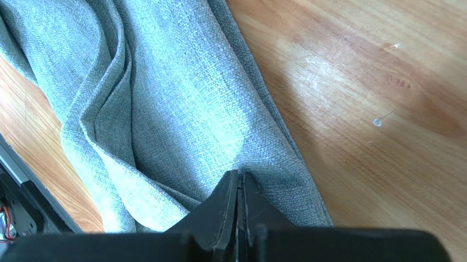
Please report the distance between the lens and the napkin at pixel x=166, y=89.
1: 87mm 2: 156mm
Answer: 2
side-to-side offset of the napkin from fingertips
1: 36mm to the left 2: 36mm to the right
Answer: 1
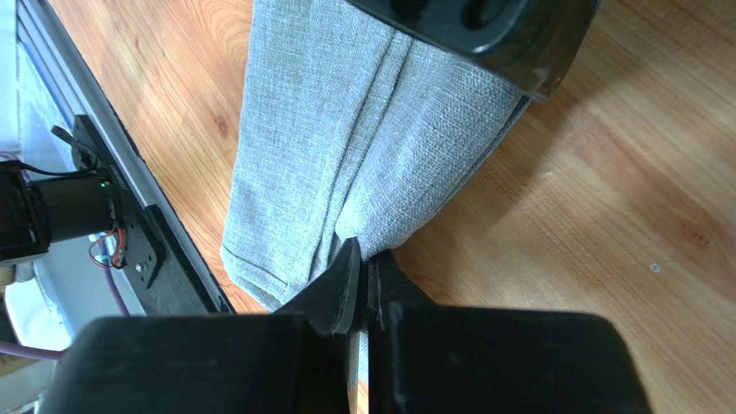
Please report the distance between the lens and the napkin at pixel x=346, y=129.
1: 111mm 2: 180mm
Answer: 2
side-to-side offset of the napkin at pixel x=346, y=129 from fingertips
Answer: 8mm to the left
